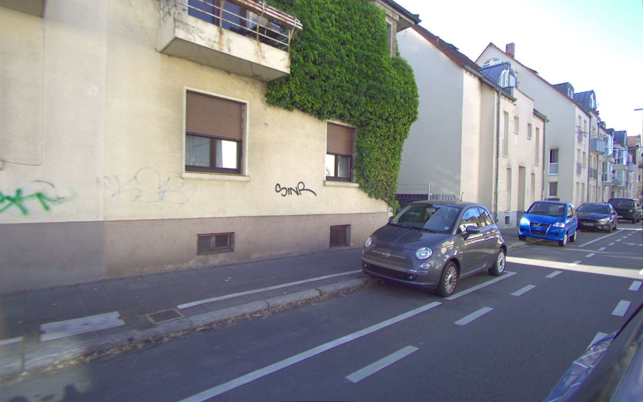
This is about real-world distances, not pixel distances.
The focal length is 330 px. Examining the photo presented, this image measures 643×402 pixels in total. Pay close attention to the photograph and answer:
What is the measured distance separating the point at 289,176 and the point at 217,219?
2.03m

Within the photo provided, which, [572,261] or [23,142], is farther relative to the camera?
[572,261]

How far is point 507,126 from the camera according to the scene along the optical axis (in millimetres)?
17032

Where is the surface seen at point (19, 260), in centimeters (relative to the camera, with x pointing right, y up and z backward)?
(-428, -87, -478)

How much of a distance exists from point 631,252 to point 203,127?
12138 millimetres

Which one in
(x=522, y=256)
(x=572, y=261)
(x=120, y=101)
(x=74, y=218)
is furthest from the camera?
(x=522, y=256)

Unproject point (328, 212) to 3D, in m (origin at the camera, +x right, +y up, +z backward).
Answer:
(0.29, -0.38, -8.85)

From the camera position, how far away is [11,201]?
186 inches

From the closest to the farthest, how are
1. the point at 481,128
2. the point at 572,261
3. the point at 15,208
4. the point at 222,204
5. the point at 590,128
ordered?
the point at 15,208
the point at 222,204
the point at 572,261
the point at 481,128
the point at 590,128

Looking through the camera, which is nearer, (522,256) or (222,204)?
(222,204)

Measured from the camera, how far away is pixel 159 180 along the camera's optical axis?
19.8ft

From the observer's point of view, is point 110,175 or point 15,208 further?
point 110,175

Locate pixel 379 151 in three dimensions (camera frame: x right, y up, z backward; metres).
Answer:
(1.84, 1.28, -9.75)

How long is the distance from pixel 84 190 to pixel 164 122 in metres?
1.71

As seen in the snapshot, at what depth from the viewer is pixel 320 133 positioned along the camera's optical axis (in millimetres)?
8587

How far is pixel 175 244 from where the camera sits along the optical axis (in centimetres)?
621

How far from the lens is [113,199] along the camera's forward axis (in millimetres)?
5567

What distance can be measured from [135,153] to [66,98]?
3.93ft

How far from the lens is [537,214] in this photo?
12.1 meters

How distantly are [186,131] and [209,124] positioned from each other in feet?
1.74

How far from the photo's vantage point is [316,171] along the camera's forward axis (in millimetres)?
8540

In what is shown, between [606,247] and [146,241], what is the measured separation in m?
13.5

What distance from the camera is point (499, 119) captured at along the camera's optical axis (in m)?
15.9
